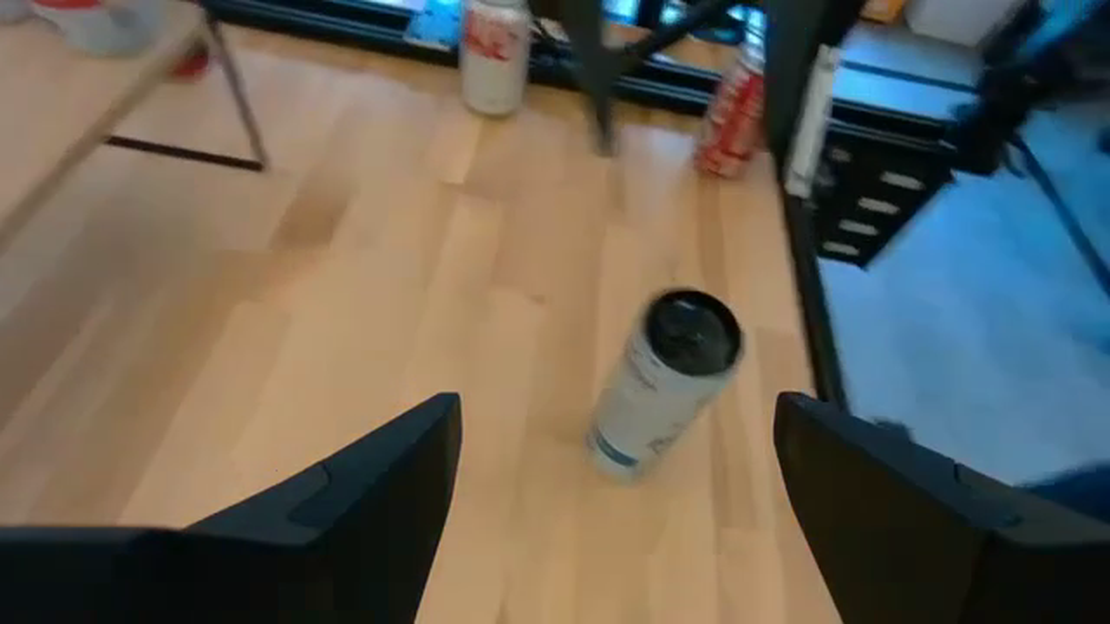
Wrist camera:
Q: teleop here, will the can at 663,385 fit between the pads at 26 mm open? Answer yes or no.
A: no
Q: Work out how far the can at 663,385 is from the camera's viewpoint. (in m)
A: Roughly 0.286 m from the viewpoint.
